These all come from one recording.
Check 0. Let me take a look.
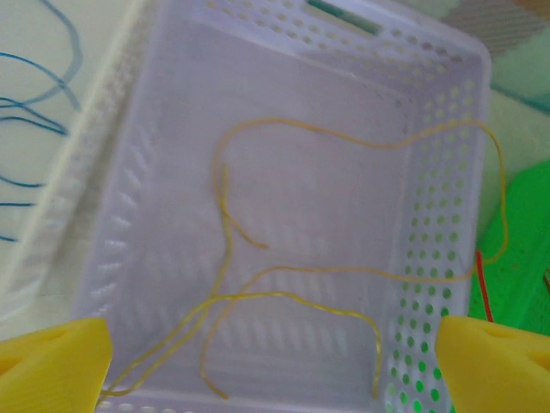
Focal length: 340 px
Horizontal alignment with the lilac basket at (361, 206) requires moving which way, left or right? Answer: Confirmed: right.
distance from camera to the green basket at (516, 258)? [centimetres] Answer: 27.5 centimeters.
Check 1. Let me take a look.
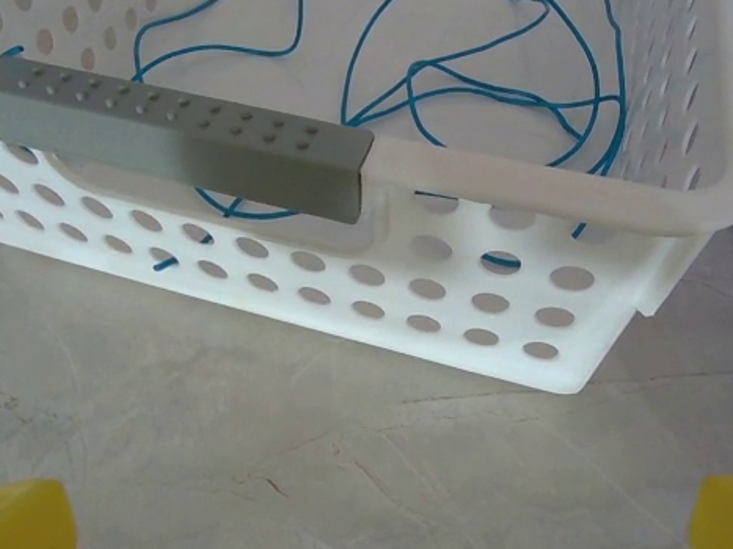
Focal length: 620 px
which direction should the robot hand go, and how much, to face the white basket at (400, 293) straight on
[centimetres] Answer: Jog 0.5 centimeters right and 0.6 centimeters up.
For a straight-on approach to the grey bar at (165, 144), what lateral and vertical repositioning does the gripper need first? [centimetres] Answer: Needs 4.0 centimeters left and 4.5 centimeters up to point at the grey bar at (165, 144).
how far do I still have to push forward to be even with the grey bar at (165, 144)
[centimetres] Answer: Estimated 4.6 centimeters.
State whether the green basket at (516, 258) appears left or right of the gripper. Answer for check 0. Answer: It's right for the green basket at (516, 258).
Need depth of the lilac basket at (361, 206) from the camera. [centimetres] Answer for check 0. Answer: Depth: 31.4 centimeters.
